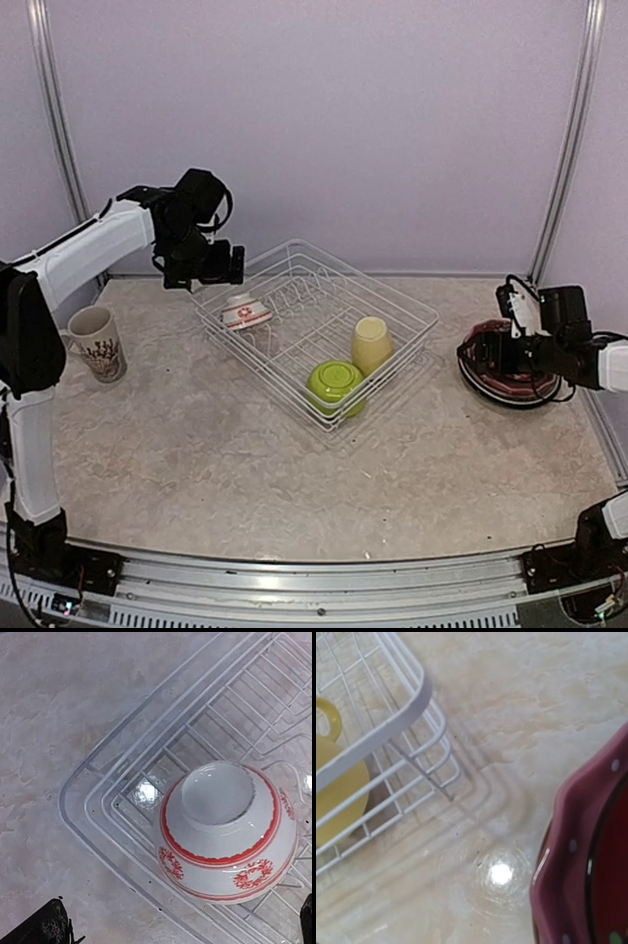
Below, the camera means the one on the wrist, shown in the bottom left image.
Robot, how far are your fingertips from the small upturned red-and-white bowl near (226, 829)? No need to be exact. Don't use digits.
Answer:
seven centimetres
